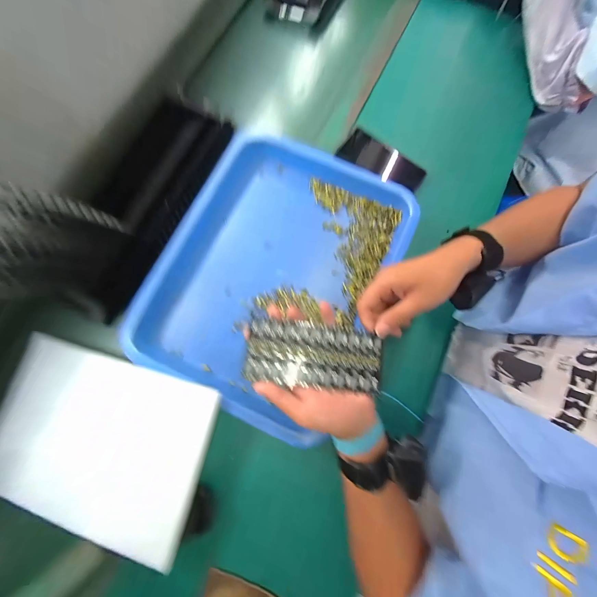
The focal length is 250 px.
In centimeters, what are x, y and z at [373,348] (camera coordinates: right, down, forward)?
(9.1, 6.1, 31.0)

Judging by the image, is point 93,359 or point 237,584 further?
point 93,359

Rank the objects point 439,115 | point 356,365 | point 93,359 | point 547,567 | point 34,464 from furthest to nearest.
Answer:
point 439,115 → point 93,359 → point 34,464 → point 356,365 → point 547,567

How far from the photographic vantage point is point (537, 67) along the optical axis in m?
0.488

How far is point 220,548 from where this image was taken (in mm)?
366

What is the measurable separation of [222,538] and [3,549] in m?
0.677

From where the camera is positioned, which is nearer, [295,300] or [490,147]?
[295,300]

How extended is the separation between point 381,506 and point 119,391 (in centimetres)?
44.4

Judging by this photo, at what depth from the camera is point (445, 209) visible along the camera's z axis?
29.70 inches

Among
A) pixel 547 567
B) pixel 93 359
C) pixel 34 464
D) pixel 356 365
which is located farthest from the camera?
pixel 93 359

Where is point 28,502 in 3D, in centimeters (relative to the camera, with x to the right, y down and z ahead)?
(-34.5, 26.1, 32.6)

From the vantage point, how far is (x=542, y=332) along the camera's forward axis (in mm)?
255

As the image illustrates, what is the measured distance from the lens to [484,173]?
670mm

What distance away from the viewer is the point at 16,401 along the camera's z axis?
1.207ft

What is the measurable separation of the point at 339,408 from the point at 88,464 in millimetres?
369

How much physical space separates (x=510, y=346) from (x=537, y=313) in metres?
0.062

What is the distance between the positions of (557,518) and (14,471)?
57.9 centimetres

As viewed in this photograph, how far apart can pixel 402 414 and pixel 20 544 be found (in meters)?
0.958

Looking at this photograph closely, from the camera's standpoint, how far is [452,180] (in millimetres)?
702

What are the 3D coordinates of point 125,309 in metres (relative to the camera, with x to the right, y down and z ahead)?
(-0.289, 0.018, 0.425)

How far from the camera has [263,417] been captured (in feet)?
1.166

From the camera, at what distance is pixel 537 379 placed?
0.243 metres

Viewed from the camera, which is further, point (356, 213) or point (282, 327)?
point (356, 213)
